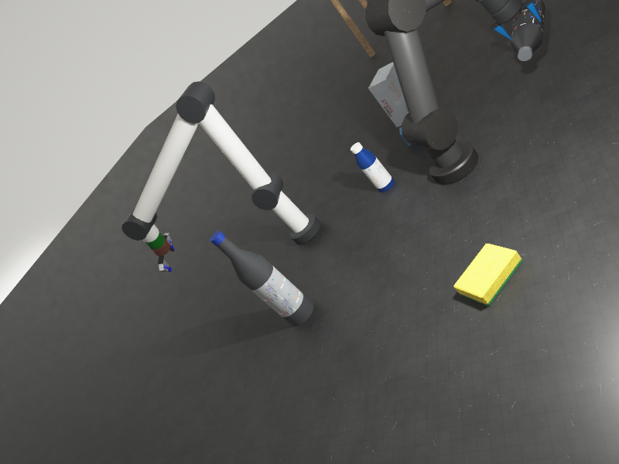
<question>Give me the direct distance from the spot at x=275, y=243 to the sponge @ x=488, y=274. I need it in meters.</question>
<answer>Around 0.8 m.</answer>
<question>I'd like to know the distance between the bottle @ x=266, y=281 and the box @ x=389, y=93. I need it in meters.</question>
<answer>Around 0.7 m.</answer>
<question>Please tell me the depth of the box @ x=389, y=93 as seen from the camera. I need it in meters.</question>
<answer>Around 1.4 m.</answer>
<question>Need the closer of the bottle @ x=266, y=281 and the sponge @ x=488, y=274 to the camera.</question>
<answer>The sponge.</answer>
